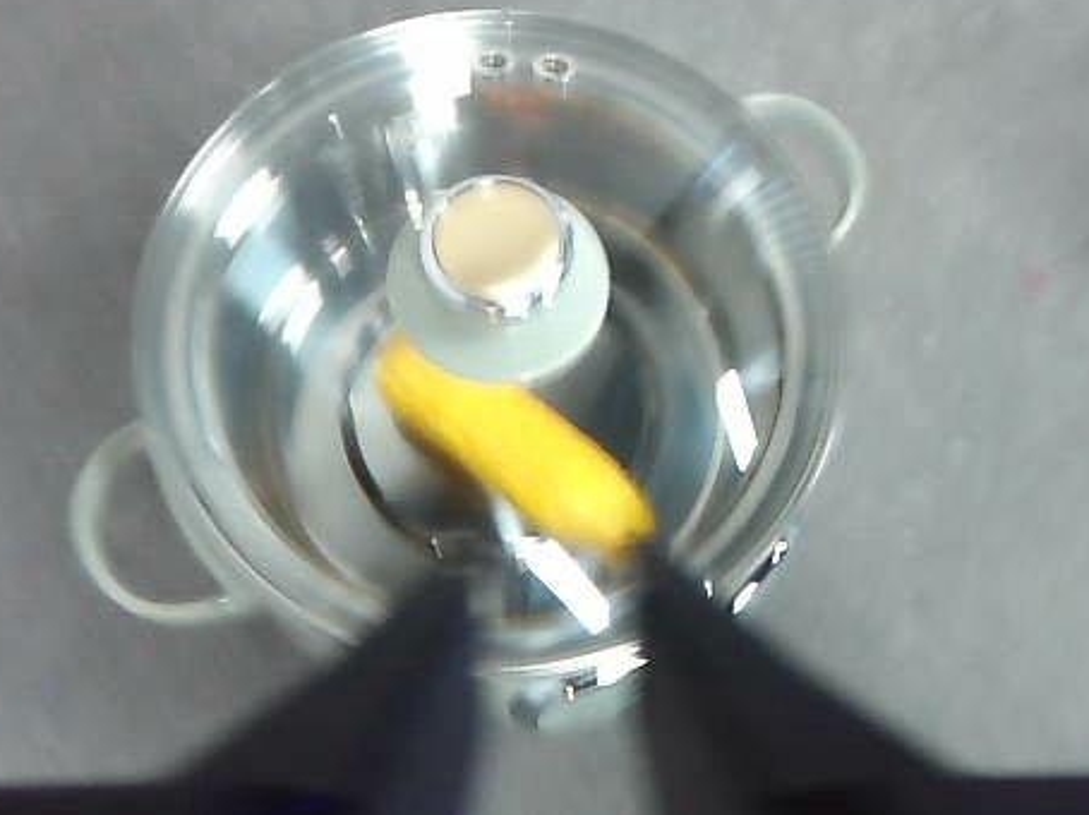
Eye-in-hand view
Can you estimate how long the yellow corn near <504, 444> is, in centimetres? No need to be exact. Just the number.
12
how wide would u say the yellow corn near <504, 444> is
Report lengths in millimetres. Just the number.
41
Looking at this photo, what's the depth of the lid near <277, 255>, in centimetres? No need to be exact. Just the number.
41
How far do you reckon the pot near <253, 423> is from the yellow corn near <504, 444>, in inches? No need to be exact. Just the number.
4
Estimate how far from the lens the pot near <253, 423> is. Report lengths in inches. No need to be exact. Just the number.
15
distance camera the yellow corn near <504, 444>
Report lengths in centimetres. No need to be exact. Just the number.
41
